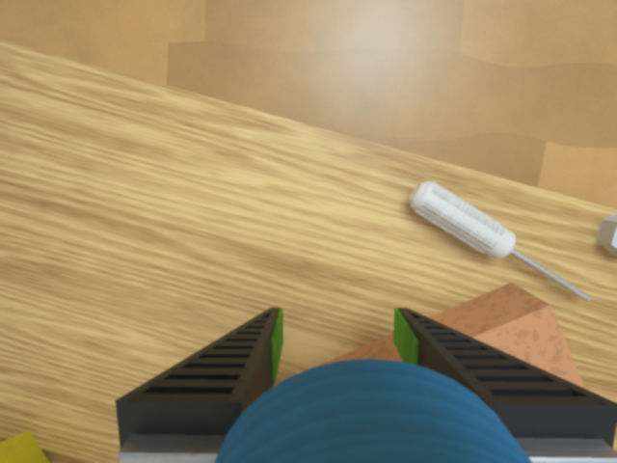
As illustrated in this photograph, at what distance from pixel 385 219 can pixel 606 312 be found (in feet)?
0.42

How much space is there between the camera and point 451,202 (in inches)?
6.40

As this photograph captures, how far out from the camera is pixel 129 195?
0.610ft

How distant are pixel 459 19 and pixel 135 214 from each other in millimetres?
193

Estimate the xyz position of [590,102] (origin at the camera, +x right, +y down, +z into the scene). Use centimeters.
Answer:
(13.9, -6.3, 16.9)

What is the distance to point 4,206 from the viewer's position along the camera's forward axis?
0.19 m

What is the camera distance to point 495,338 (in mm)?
154

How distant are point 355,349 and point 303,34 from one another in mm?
169

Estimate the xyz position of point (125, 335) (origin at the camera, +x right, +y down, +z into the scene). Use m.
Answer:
(-0.106, 0.060, 0.199)

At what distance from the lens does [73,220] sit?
19.0 cm

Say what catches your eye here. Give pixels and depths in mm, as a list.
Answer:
- screwdriver (474, 228): 164 mm

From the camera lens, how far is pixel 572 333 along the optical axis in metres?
0.19

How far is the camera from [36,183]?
0.19 metres

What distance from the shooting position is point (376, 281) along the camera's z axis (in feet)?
0.61

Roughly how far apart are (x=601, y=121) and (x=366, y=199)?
4.75 inches
